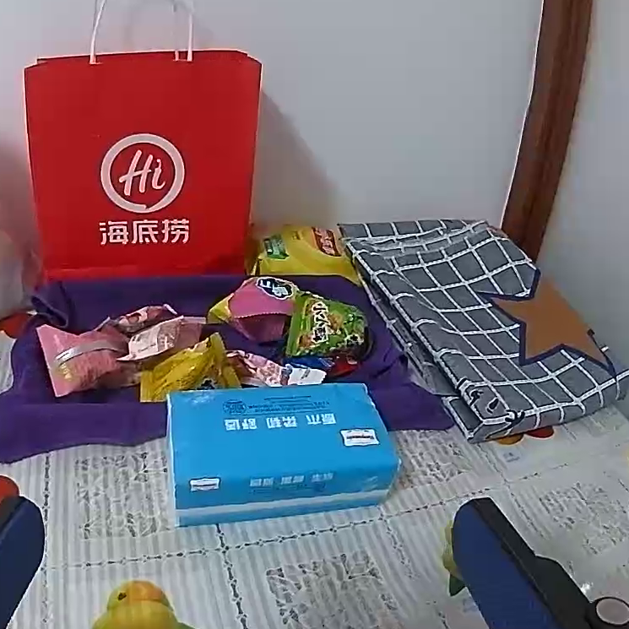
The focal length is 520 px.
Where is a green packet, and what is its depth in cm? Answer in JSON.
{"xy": [326, 324], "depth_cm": 47.0}
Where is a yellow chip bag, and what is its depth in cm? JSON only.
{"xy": [305, 252], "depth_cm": 61.6}
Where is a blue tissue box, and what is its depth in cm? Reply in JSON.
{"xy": [279, 451], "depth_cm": 34.1}
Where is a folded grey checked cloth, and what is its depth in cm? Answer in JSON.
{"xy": [478, 311], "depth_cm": 57.6}
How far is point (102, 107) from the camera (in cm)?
44.2
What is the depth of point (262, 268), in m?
0.596
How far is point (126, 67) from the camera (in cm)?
42.2
